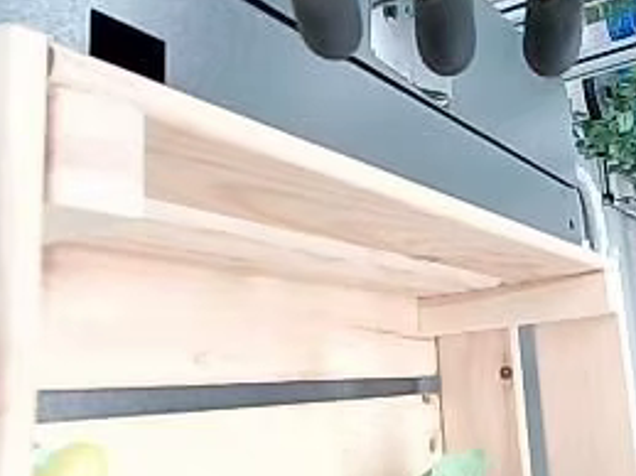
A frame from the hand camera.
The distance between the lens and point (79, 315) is 0.32 m.
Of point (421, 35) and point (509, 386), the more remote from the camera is point (509, 386).
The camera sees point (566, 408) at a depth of 0.40 m.
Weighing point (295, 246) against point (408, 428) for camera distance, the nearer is point (295, 246).
